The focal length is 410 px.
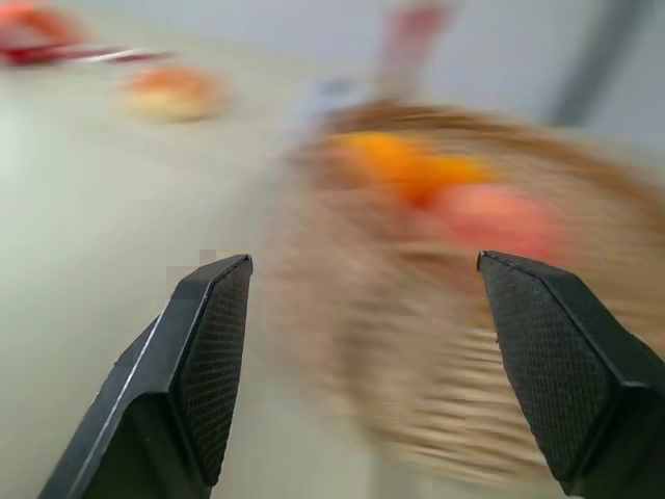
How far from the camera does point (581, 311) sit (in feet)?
0.222

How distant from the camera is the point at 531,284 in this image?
7.8cm

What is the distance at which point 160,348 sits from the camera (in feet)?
0.204

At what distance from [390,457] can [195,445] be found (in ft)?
0.409

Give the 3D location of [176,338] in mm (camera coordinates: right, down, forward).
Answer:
(-24, 14, 64)

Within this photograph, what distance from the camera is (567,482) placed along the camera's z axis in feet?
0.222

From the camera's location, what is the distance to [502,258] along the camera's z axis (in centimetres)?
9.3

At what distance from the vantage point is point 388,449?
0.548 ft

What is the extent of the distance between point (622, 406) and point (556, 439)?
0.016 m

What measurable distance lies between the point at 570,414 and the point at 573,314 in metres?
0.016

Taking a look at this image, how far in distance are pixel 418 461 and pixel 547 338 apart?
11.6 centimetres

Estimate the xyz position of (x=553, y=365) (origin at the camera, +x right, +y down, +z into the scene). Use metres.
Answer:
(0.039, 0.020, 0.070)

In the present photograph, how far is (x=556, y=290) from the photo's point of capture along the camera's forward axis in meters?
0.072

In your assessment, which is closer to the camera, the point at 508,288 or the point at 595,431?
the point at 595,431

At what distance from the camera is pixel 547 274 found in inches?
3.01

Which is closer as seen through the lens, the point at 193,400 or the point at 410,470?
the point at 193,400

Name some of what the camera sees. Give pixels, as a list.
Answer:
- blurred basket [417,343]
